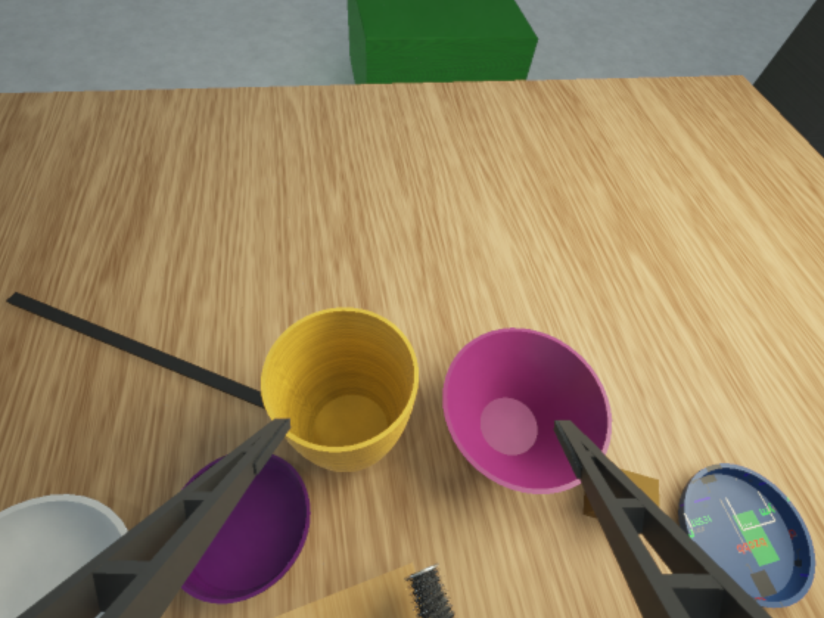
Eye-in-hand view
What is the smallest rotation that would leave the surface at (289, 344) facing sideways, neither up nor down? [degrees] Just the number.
2
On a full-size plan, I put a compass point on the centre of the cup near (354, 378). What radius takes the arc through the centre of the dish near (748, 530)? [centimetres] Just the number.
24.7
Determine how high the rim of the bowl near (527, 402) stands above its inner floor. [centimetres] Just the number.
4.3
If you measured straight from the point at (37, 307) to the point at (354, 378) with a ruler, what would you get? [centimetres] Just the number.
22.8
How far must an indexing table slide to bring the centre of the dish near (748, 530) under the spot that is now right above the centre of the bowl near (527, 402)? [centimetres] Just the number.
15.1
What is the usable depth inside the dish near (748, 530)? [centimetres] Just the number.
1.0
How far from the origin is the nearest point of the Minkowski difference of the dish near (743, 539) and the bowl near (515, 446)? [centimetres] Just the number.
7.2
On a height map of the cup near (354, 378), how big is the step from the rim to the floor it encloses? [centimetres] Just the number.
8.8
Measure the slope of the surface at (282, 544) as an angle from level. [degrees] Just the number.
0
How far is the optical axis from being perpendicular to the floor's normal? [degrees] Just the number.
58
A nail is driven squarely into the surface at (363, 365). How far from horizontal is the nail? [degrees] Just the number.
8
